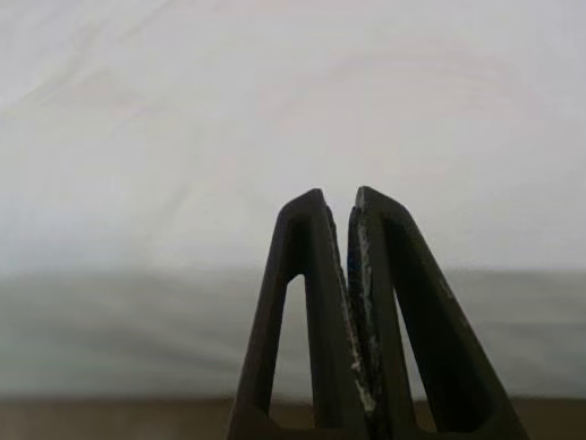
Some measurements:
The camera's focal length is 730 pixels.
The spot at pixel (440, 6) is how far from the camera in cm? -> 58.8 cm
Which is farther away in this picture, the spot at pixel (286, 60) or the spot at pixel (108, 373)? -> The spot at pixel (108, 373)
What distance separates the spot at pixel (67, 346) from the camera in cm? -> 69.6 cm
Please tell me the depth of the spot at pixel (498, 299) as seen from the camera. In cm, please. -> 51.4 cm
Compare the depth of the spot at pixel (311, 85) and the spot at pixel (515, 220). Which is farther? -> The spot at pixel (311, 85)
